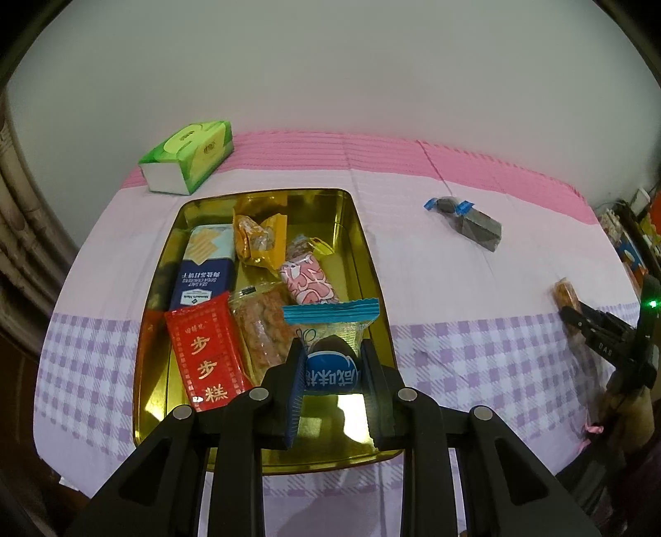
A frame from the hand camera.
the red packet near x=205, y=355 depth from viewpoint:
166 mm.
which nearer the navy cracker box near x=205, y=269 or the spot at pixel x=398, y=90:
The navy cracker box near x=205, y=269.
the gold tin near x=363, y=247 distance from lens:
206 mm.
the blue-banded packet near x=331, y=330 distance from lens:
109 mm.
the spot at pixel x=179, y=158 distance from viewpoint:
259 mm.
